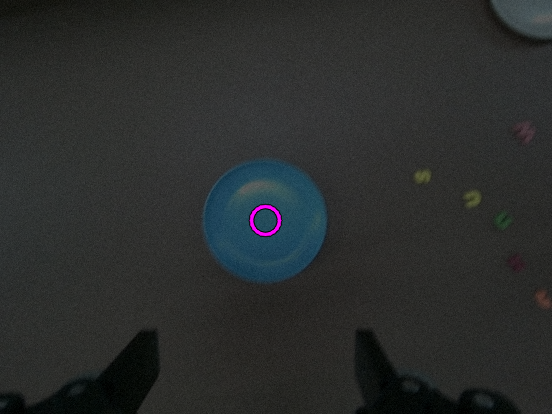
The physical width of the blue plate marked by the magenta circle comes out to 19.7 cm.
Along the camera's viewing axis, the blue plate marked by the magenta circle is 55.0 cm out.
